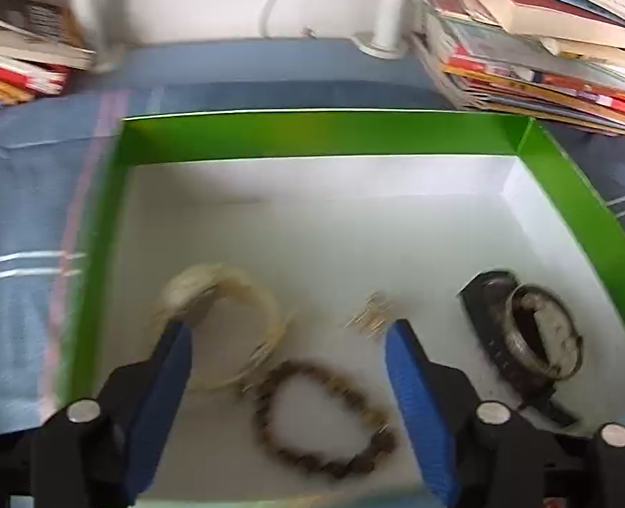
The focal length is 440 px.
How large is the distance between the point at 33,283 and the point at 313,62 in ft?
1.192

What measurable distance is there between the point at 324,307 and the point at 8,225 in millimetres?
226

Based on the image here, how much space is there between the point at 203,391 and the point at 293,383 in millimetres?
44

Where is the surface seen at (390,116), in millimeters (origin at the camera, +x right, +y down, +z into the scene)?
(48, -82, 254)

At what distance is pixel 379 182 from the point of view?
0.959ft

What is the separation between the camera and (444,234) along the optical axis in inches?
11.28

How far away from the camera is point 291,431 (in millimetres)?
196

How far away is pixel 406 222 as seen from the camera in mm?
290

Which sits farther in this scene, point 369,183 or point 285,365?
point 369,183

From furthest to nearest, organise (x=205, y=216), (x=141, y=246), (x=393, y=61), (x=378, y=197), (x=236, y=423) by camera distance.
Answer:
(x=393, y=61), (x=378, y=197), (x=205, y=216), (x=141, y=246), (x=236, y=423)

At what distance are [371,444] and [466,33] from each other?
326 mm

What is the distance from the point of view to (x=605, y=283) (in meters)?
0.219

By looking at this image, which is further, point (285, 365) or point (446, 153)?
point (446, 153)

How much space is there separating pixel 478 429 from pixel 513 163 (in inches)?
10.72

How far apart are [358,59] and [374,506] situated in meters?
0.445

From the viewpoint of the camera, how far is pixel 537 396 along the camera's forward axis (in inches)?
7.91

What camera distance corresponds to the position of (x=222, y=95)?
36.1cm

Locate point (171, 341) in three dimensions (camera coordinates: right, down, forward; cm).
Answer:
(-3.4, 2.2, 10.3)

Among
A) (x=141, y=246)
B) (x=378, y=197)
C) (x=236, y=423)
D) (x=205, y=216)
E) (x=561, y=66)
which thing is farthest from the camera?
(x=561, y=66)

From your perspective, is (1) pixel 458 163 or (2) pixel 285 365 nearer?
(2) pixel 285 365

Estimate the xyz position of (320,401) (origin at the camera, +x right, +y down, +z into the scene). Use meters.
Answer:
(0.004, 0.072, 0.207)

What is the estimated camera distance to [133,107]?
1.119ft

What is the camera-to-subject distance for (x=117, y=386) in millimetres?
83
